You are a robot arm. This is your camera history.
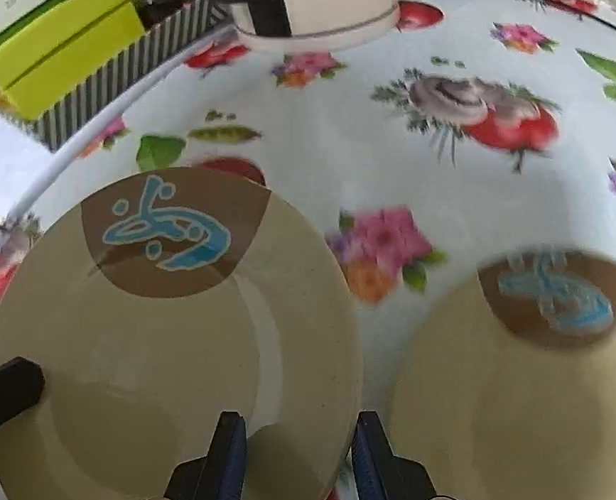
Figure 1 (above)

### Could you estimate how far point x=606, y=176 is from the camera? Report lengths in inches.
around 8.2 inches

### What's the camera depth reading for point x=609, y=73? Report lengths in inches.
around 10.4 inches

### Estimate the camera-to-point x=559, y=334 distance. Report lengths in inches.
around 6.1 inches

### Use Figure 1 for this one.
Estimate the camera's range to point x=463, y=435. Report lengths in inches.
around 5.6 inches

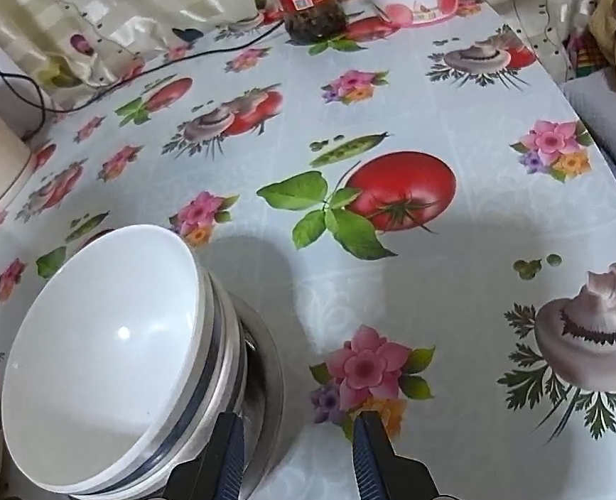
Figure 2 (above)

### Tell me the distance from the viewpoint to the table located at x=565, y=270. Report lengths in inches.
around 7.4 inches

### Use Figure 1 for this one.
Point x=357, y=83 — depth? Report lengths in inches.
around 11.2 inches

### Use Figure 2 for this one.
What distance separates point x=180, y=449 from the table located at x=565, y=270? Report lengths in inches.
around 7.4 inches

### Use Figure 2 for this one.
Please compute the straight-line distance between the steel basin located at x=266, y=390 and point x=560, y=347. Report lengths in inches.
around 5.1 inches

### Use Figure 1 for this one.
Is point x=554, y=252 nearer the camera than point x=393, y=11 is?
yes

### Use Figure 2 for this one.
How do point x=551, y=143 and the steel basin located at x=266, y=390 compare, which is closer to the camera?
the steel basin located at x=266, y=390

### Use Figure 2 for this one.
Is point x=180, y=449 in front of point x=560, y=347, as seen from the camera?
yes

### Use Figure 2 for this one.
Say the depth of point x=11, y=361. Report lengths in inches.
around 6.3 inches

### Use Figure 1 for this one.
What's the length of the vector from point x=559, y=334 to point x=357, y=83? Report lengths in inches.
around 8.2 inches

